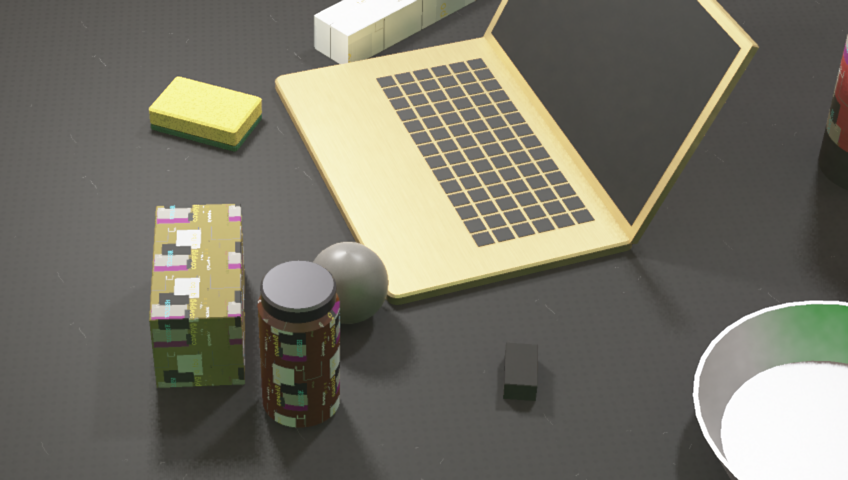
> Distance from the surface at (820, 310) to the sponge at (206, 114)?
0.58 m
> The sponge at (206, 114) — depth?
1.51 m
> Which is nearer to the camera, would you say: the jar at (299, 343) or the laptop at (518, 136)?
the jar
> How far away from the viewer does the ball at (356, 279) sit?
1.29 m
